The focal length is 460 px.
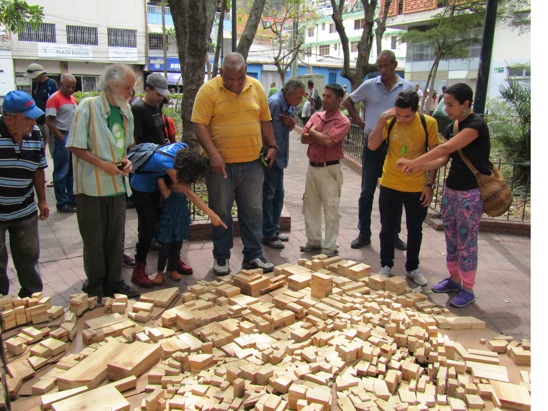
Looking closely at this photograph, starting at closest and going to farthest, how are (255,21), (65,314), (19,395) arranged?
(19,395)
(65,314)
(255,21)

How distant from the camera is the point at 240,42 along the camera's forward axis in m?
7.06

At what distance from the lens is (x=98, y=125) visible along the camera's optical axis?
3.65 metres

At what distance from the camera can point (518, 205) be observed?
7896 millimetres

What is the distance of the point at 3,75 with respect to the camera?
32777 mm

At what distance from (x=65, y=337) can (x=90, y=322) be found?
8.0 inches

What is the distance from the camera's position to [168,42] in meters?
34.7

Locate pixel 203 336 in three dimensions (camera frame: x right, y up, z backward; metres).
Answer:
(-0.51, -0.95, -3.30)

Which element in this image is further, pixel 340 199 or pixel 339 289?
pixel 340 199

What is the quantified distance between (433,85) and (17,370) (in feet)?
73.5

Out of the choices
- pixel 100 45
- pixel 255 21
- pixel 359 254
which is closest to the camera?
pixel 359 254

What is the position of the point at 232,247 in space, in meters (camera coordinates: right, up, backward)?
(-0.49, -0.49, -5.34)

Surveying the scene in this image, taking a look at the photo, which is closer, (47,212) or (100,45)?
(47,212)

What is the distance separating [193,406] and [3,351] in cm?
136

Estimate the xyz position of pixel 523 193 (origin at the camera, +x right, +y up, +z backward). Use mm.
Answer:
(4220, 207, -7939)

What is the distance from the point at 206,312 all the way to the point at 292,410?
127cm

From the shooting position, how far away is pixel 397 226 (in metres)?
5.00

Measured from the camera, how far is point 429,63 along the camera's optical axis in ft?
119

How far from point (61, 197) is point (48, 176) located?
292 centimetres

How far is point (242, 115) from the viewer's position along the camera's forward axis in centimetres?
442

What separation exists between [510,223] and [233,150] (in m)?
4.33

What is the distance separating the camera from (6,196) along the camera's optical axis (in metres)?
3.36

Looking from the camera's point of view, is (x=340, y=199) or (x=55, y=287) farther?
(x=340, y=199)
